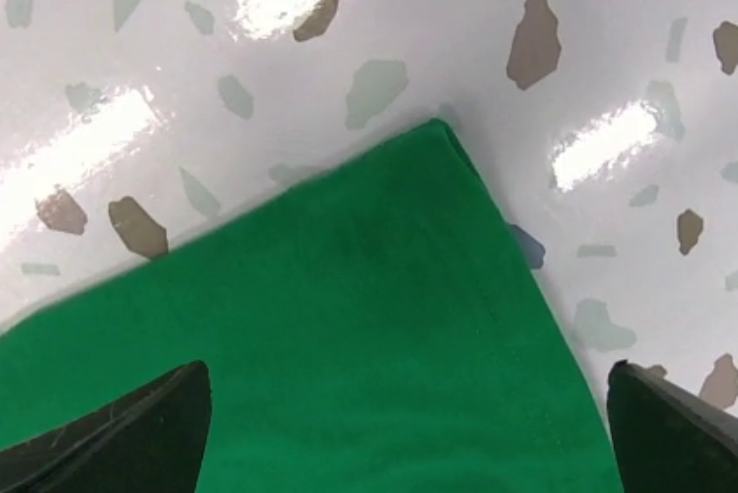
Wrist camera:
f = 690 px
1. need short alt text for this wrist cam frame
Corner of a green cloth lying on a glossy speckled surface, with dark gripper fingers at the lower left and right.
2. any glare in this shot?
Yes, there are bright white reflections on the shiny surface at the top, left and right.
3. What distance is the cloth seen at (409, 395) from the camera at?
around 8.3 inches
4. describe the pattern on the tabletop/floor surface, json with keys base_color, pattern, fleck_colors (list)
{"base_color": "white", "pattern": "terrazzo-like irregular flecks", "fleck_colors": ["brown", "grey-green", "blue-grey"]}
